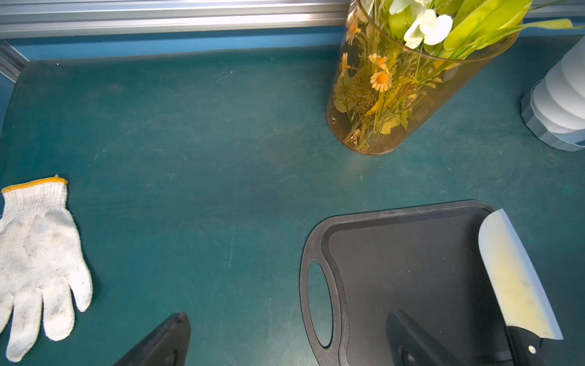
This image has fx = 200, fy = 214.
The knife near <522, 300> and the black cutting board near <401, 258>, which one is more close to the robot fingers? black cutting board
